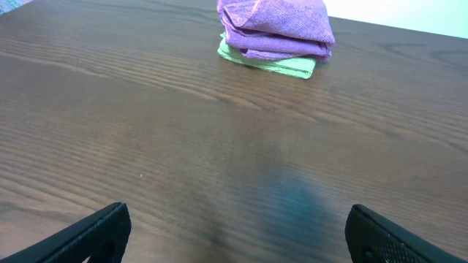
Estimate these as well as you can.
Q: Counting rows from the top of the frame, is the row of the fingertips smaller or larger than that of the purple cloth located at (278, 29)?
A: larger
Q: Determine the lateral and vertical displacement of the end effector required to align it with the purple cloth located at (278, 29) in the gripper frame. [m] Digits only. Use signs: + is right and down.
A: 0.056, -0.056
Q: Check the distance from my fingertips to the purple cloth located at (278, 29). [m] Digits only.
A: 0.272
